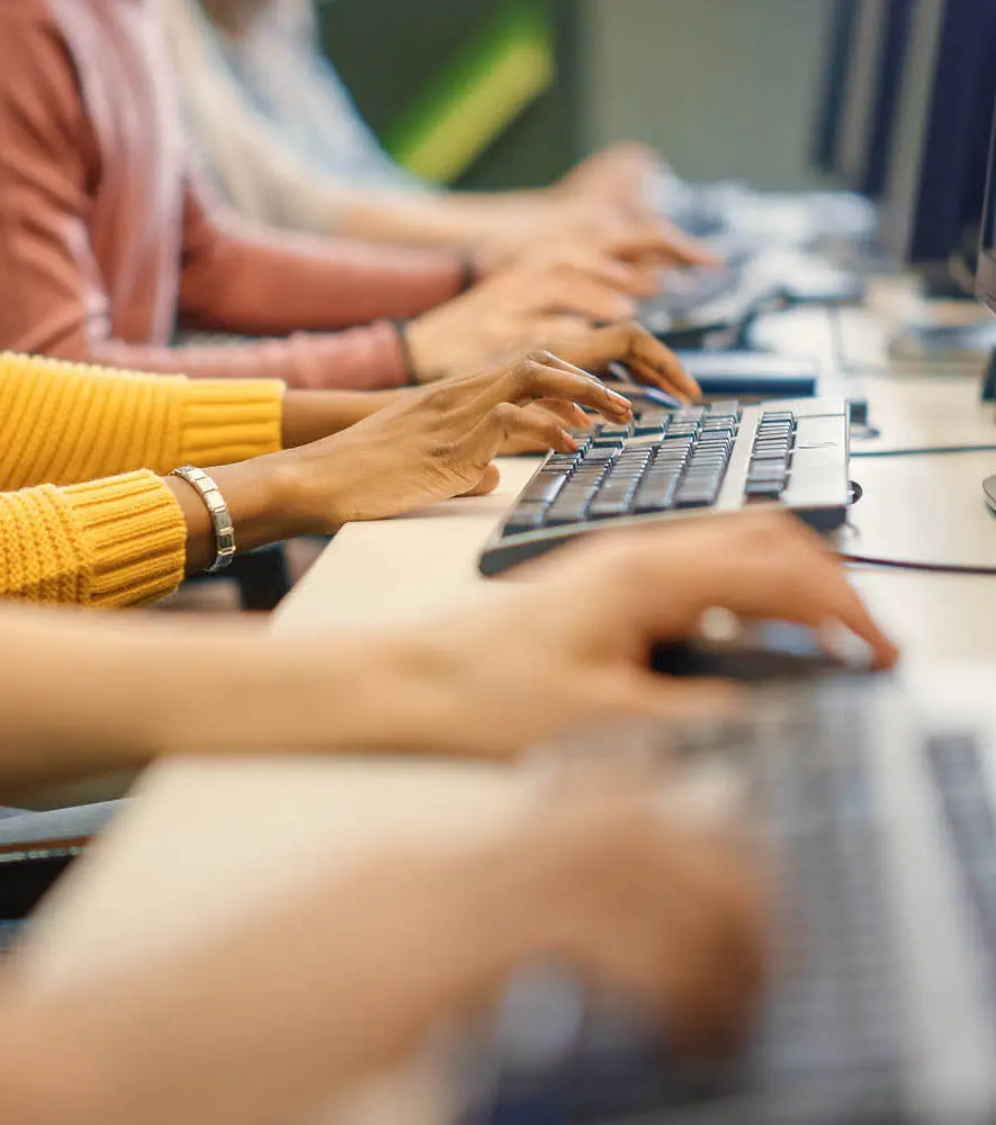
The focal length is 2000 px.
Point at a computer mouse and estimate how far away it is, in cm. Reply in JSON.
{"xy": [754, 658], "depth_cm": 75.9}
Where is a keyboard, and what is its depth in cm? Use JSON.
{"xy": [685, 473], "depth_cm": 95.4}
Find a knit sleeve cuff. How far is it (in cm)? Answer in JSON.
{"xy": [127, 539], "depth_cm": 99.0}
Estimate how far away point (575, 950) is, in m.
0.61
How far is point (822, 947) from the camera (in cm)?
60.9
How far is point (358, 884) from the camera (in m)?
0.64
